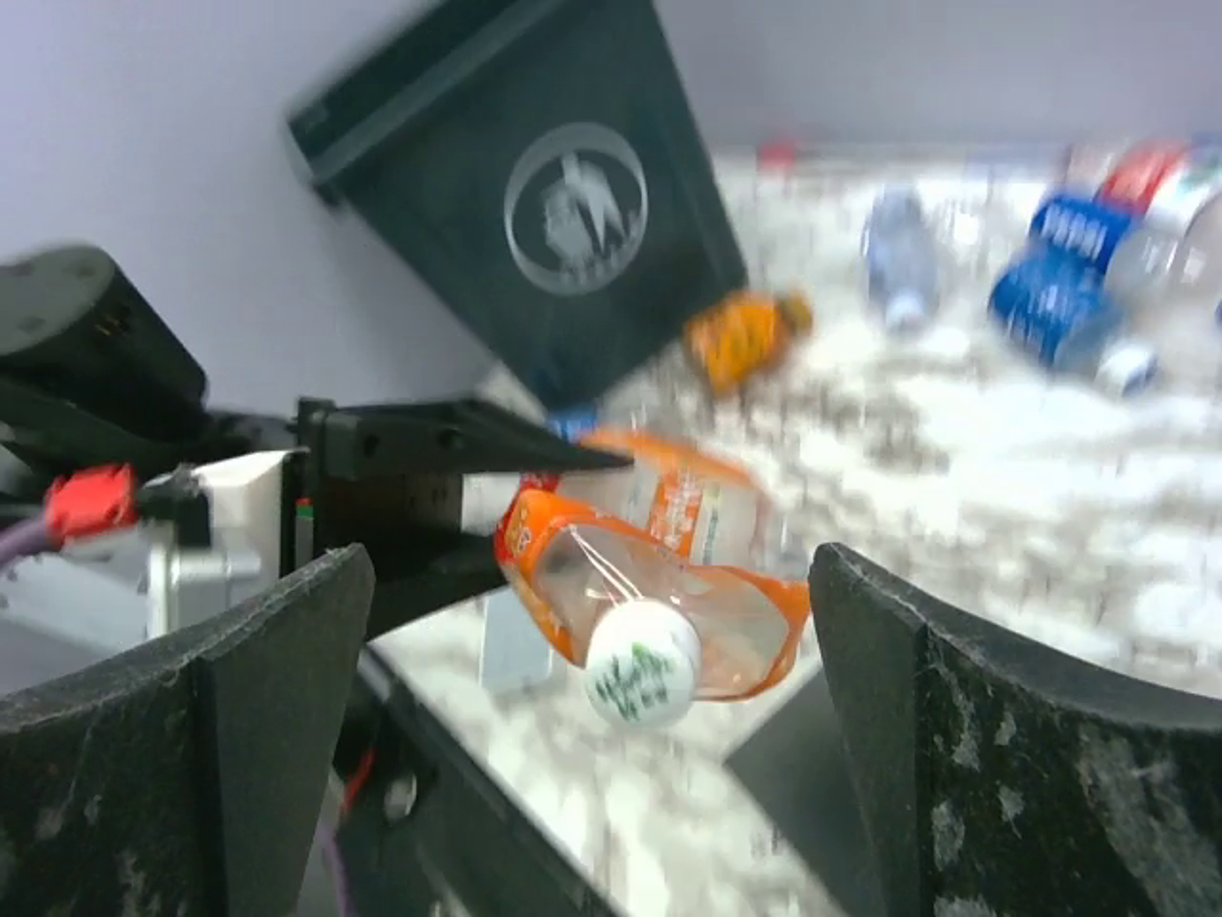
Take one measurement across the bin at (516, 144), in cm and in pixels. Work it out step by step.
Physical size ≈ 26.6 cm
Edge pixels: (419, 274), (677, 76)
Size in pixels = √((677 - 419)² + (274 - 76)²) = 325 px
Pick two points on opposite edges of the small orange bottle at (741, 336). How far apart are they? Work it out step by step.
Physical size ≈ 11.7 cm
Edge pixels: (697, 364), (805, 298)
Size in pixels = √((805 - 697)² + (364 - 298)²) = 127 px
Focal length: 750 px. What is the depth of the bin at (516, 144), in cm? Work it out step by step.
Distance = focal length · physical size / size in pixels = 750 · 26.6 / 325 = 61.4 cm
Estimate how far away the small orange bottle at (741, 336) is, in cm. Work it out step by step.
Distance = focal length · physical size / size in pixels = 750 · 11.7 / 127 = 69.1 cm
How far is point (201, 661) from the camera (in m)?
0.090
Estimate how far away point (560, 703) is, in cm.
58.1
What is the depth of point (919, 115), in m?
0.757
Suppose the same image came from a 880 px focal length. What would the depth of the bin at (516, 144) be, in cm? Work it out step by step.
Distance = focal length · physical size / size in pixels = 880 · 26.6 / 325 = 72.0 cm
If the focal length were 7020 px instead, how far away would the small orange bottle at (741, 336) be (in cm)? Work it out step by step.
Distance = focal length · physical size / size in pixels = 7020 · 11.7 / 127 = 646.7 cm
